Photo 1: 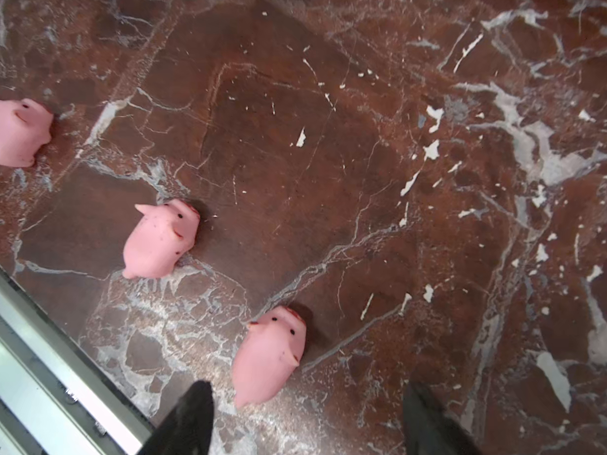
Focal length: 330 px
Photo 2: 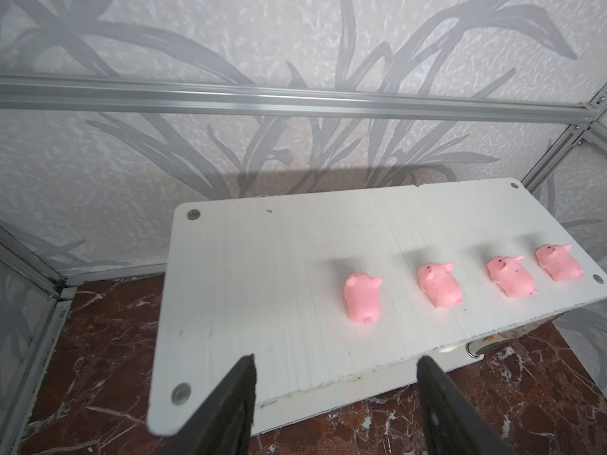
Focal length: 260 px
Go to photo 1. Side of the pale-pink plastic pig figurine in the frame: left.
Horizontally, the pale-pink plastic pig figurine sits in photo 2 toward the right.
